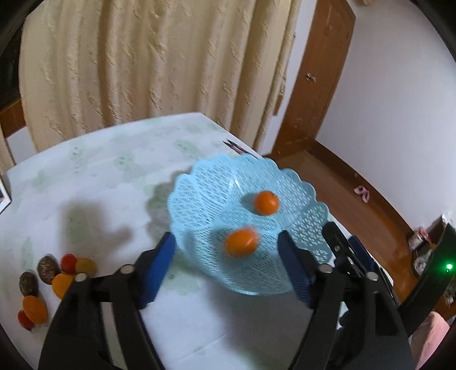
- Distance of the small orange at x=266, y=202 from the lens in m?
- Estimated at 0.244 m.
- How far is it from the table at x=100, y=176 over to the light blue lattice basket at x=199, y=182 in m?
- Straight line: 0.191 m.
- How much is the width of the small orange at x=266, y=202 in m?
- About 0.039 m across.
